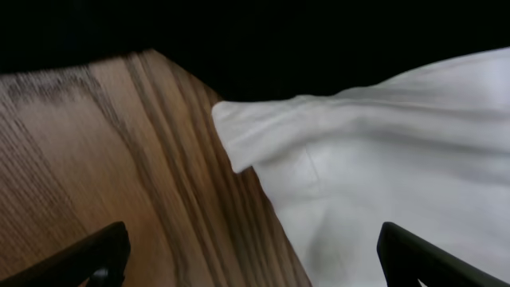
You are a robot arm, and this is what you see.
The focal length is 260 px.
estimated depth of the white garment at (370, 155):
15.8 cm
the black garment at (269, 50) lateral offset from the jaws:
Right by 0.8 cm
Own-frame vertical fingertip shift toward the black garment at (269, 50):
Up
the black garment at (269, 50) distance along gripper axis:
7.3 cm
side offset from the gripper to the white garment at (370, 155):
Right by 7.2 cm
